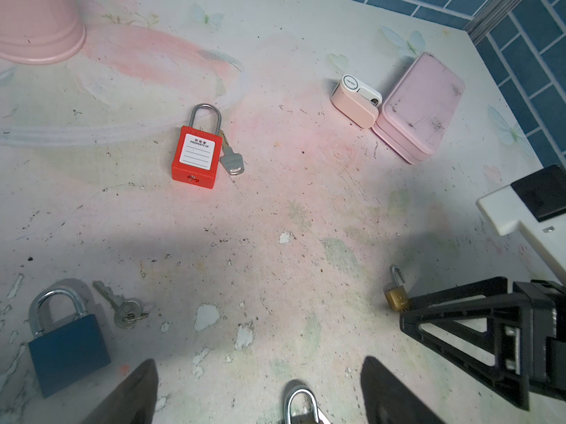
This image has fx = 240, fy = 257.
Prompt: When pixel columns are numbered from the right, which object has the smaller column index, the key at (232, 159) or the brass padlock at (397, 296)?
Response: The brass padlock

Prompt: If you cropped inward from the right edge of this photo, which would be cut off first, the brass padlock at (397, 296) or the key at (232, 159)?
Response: The brass padlock

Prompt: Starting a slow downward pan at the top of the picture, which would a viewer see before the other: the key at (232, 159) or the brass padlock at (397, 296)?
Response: The key

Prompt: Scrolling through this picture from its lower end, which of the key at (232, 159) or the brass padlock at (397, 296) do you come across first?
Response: The brass padlock

